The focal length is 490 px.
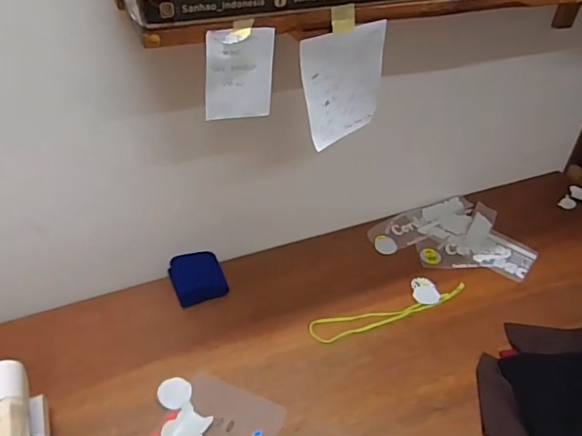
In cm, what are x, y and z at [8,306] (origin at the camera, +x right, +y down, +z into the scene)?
(-58.4, 18.4, 102.5)

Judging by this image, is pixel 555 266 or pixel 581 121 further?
pixel 581 121

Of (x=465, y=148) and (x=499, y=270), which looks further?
(x=465, y=148)

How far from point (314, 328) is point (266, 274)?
0.189m

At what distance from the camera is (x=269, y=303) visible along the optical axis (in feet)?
3.532

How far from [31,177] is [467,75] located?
1.073m

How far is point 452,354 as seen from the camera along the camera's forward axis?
98.5 centimetres

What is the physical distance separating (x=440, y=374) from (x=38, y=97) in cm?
91.9

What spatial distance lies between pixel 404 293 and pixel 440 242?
20.8cm

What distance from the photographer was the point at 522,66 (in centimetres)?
131.4

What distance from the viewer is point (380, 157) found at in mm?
1266

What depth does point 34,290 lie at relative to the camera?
40.82 inches

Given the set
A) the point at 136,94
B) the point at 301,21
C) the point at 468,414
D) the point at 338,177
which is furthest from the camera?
the point at 338,177

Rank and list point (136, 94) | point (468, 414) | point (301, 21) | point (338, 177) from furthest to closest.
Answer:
1. point (338, 177)
2. point (136, 94)
3. point (468, 414)
4. point (301, 21)

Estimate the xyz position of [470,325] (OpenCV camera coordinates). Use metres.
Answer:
(0.387, 0.232, 1.042)

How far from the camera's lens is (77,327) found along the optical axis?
1030 mm

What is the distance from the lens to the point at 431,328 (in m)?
1.031

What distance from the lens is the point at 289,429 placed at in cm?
85.8

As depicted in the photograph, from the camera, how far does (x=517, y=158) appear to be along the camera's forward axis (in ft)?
4.655

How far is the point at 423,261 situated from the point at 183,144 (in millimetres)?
626

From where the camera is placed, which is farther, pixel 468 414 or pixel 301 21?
pixel 468 414

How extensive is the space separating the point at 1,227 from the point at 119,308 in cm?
28.2

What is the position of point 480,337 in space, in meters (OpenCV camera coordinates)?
(0.399, 0.252, 1.018)
